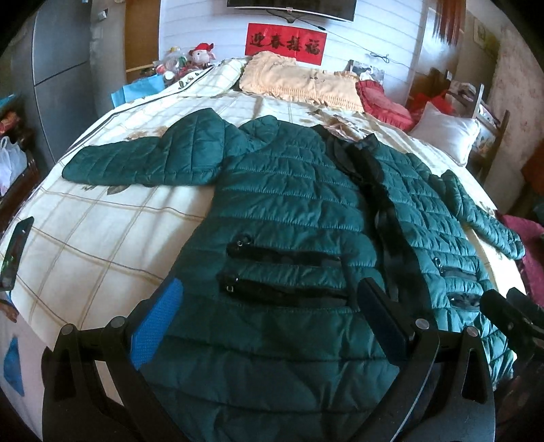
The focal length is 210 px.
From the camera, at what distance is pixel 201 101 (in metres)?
0.650

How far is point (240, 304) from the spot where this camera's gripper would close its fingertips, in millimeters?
54

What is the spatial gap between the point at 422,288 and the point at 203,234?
0.252 meters

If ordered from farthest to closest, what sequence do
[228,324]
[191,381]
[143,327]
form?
[228,324], [191,381], [143,327]

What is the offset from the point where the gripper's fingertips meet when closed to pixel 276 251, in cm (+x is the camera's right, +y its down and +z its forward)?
(0.8, -0.5, 7.8)

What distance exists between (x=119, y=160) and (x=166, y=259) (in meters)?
0.245

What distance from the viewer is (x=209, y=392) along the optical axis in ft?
0.363

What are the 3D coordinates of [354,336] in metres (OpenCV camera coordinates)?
(0.072, 0.096, 0.147)

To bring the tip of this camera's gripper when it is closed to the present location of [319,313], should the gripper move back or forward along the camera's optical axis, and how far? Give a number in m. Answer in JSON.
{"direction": "forward", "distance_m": 0.033}

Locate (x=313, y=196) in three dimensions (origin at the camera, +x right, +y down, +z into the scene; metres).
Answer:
(0.059, -0.034, 0.271)

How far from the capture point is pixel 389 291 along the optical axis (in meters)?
0.180

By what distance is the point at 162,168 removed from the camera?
0.945 ft

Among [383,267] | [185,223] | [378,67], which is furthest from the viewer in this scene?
[378,67]

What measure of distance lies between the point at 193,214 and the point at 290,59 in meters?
1.229

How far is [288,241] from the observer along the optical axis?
8.64 inches

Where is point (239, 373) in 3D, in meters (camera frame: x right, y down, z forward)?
(-0.021, 0.111, 0.123)

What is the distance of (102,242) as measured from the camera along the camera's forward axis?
0.217 metres

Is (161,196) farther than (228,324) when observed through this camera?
Yes

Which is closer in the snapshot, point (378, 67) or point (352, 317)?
point (352, 317)

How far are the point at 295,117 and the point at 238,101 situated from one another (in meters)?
0.237

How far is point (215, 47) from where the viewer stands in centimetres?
95.6

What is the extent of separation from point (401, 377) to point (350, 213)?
23.3cm

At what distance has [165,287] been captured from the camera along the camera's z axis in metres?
0.090

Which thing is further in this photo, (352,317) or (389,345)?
(352,317)

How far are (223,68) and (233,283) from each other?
113.7cm

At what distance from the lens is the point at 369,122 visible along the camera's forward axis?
2.235 ft

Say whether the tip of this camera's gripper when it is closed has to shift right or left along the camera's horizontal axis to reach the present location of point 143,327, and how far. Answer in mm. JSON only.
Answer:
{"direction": "left", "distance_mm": 48}
